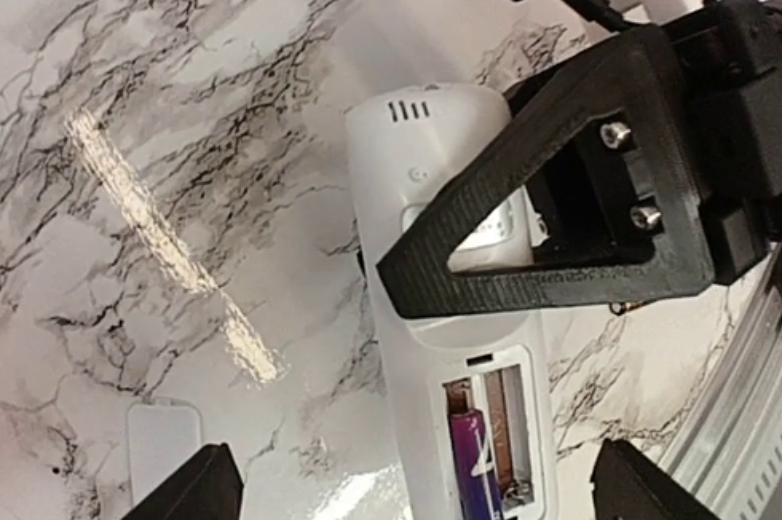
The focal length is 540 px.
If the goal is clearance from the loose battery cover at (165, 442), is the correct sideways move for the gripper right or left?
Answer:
right
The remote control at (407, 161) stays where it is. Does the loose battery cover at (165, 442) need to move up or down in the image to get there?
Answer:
up
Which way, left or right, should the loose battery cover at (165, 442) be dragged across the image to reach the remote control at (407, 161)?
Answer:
right
